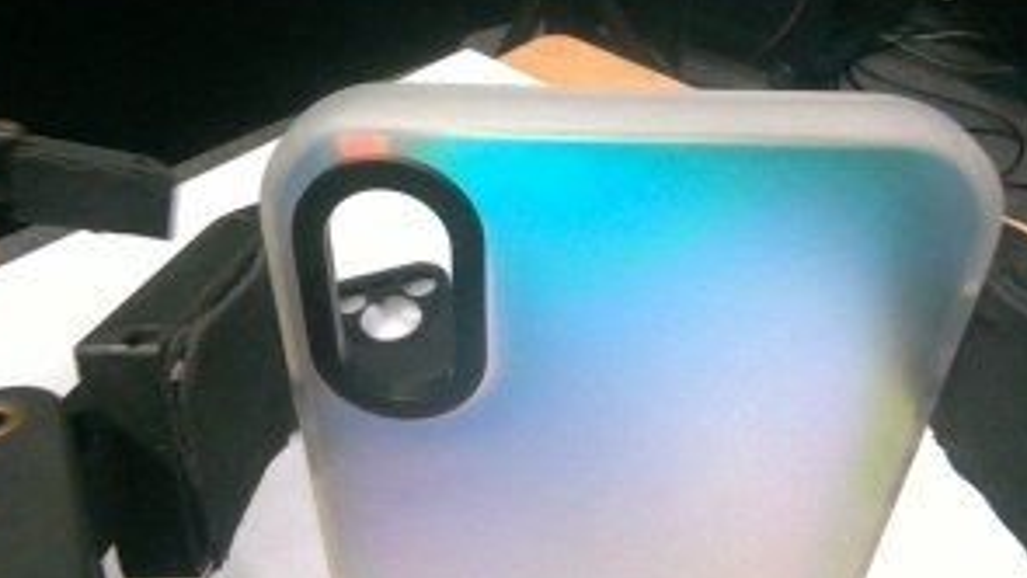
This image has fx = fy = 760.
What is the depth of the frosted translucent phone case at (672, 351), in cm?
7.5
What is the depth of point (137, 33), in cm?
102.5
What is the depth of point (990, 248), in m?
0.07
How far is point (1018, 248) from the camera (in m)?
0.08
